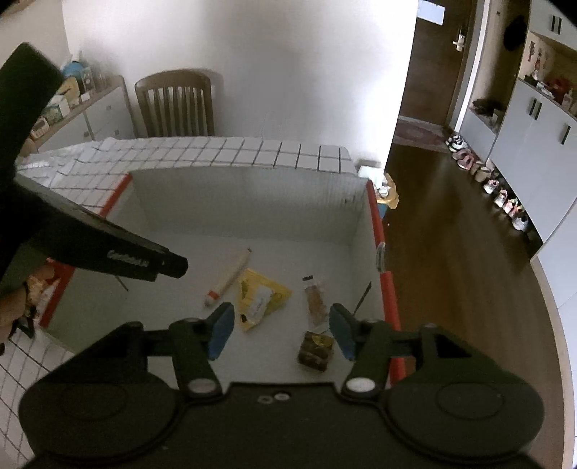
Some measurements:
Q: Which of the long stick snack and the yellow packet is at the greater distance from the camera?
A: long stick snack
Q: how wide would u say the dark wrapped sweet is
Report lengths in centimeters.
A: 3.0
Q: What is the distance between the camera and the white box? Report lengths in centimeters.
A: 28.7
